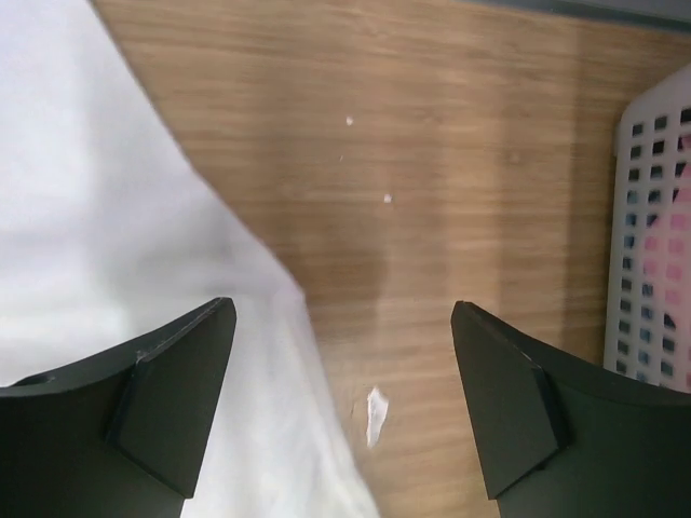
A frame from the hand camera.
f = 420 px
(1) Could you check whether the gripper is right or left of the white cloth seen at [119, 242] in this image?
Solution: Right
(2) Compared with the small white scrap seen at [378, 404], is the white cloth seen at [119, 242] further right or left in the photo?
Solution: Left
(3) Which way does the small white scrap have to go in the picture to reach the white cloth seen at [119, 242]? Up or down?
Solution: Up
